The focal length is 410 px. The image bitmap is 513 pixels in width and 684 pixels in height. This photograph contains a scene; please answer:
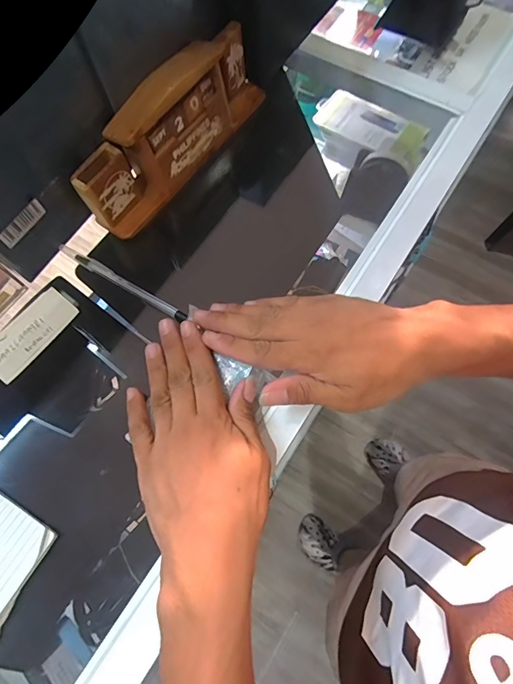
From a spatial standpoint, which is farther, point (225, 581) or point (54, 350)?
point (54, 350)

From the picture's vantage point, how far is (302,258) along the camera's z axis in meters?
0.728

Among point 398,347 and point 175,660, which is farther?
point 398,347

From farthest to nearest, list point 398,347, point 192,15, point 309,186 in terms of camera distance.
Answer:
point 309,186 → point 192,15 → point 398,347

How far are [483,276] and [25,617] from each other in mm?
1712

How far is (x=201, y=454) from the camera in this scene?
0.923ft

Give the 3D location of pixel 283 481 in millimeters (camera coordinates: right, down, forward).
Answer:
(86, 442, 1284)

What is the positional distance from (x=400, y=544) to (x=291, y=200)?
0.517 m

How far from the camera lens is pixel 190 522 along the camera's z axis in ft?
0.848

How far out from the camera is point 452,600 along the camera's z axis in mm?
265

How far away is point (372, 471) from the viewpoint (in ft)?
4.235

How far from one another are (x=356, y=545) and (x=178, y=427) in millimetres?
1040

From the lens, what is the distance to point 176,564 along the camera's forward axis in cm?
24.9

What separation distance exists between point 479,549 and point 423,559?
0.167 feet

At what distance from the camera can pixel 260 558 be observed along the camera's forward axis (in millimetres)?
1210

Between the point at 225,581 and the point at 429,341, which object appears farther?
the point at 429,341

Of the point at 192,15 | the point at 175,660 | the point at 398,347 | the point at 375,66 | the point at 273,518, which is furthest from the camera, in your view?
the point at 273,518

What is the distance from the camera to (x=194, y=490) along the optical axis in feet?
0.882

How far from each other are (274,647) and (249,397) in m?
1.164

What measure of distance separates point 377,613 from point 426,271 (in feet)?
4.730

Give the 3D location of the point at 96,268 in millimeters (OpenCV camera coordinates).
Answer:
(-152, -70, 388)

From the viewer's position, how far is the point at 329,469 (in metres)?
1.306

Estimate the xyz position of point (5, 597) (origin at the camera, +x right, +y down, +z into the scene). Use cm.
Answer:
(-17.9, 18.2, 29.0)
